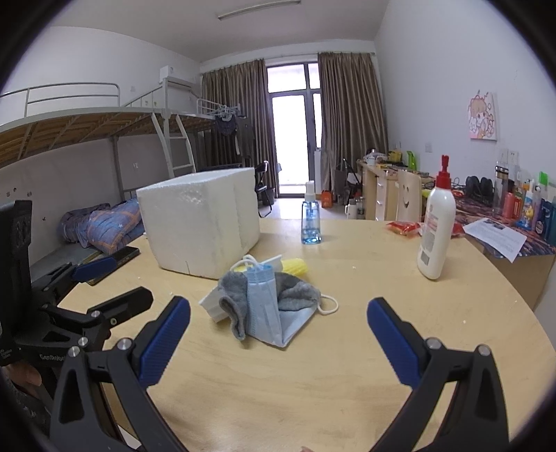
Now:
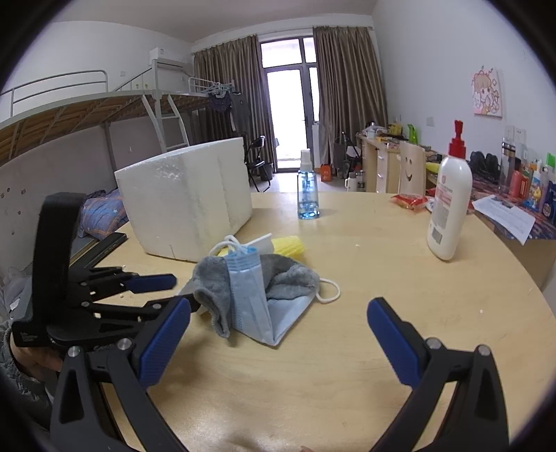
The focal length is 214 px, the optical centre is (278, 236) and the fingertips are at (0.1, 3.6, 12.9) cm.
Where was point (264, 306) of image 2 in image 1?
[276, 313]
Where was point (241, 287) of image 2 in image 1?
[258, 296]
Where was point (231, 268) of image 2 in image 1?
[251, 281]
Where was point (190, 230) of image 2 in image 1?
[208, 249]
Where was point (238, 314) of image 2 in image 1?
[252, 321]
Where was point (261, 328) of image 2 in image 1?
[272, 332]
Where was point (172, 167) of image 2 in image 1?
[195, 193]
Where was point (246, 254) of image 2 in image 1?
[263, 270]
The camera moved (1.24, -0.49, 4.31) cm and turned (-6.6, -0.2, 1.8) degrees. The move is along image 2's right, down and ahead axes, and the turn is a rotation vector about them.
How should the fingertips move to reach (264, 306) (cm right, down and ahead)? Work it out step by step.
Match in image 1: (276, 313)
Lens distortion: small
Without the rotation = (276, 313) rotated by (6.6, 0.2, -1.8) degrees = (279, 286)
Shift in y = 286 - 306 = -20 px
Pixels from centre = 286 - 236 = 50 px
Depth = (focal length * move down - pixels from centre * move ahead) / shift = (214 * (-0.49) - 50 * 4.31) / (-20) = (-104.86 - 215.5) / (-20) = -320.36 / (-20) = 16.0 cm
Right of the camera ≈ -1.1 cm
Down from the camera ≈ 5.5 cm
Offset = (right, down, depth) - fingertips = (-1.1, 5.5, 16.0) - (0.1, 3.6, 12.9) = (-1.2, 1.9, 3.1) cm
Between the fingers? no
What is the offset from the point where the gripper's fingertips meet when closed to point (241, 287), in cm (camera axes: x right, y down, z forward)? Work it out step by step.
Match in image 1: (258, 296)
Lens distortion: small
Without the rotation = (258, 296) rotated by (6.6, 0.2, -1.8) degrees = (261, 271)
Shift in x = 261 - 241 = 20 px
Pixels from centre = 261 - 278 = -17 px
Depth = (focal length * move right - pixels from centre * move ahead) / shift = (214 * 1.24 - (-17) * 4.31) / 20 = (265.36 - (-73.27)) / 20 = 338.63 / 20 = 16.9 cm
Right of the camera = (x - centre x) * depth / focal length = (241 - 278) * 16.9 / 214 = -2.9 cm
Down from the camera = (y - centre y) * depth / focal length = (287 - 236) * 16.9 / 214 = 4.0 cm
Offset = (right, down, depth) - fingertips = (-2.9, 4.0, 16.9) - (0.1, 3.6, 12.9) = (-3.0, 0.4, 4.0) cm
Between the fingers? no
